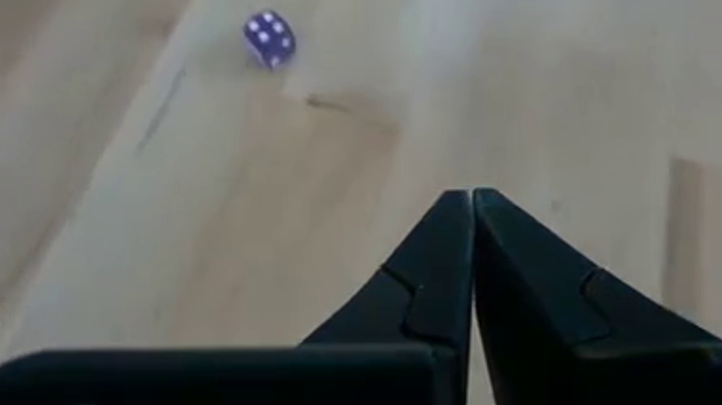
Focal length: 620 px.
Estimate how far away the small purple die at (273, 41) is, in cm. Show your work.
Actual span: about 1.8 cm
Edge pixels: (250, 18), (289, 57)
Span in pixels = sqrt((289 - 250)^2 + (57 - 18)^2) = 55 px
Distance = focal length * actual span / span in pixels = 620 * 1.8 / 55 = 20.3 cm
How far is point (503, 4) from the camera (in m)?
0.231
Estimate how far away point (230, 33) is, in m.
0.220
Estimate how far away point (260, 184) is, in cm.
19.3
